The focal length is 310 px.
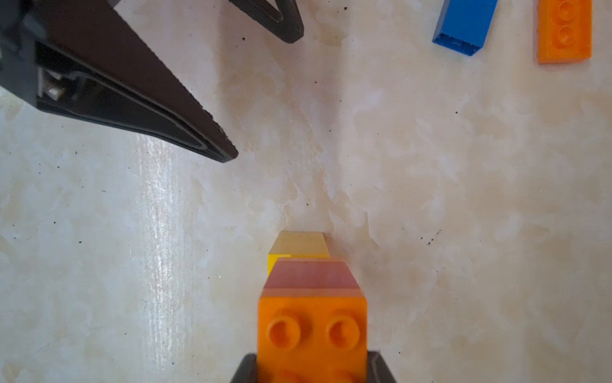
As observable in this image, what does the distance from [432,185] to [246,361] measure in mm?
189

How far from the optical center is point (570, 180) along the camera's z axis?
0.768ft

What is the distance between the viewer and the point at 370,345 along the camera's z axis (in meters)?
0.23

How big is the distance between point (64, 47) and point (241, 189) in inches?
5.74

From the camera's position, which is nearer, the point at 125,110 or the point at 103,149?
the point at 125,110

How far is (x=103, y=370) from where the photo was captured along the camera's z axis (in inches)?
9.10

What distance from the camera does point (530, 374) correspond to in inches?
9.28

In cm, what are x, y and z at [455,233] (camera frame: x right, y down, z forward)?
(11.4, 3.0, 23.3)

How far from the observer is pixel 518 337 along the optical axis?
0.772ft

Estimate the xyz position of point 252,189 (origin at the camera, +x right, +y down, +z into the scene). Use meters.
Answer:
(-0.040, -0.001, 0.231)

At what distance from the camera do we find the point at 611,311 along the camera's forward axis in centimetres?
23.6

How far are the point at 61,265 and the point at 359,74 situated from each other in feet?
0.85

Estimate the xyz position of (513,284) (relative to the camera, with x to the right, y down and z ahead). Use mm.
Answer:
(160, 67, 235)

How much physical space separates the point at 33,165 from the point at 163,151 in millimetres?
96

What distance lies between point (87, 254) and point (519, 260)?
32.6 cm

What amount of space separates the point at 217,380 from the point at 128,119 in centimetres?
19.1

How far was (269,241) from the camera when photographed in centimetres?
23.2

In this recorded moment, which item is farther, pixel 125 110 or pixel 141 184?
pixel 141 184

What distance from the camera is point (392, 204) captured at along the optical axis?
0.762ft

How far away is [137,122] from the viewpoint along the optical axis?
0.435 feet
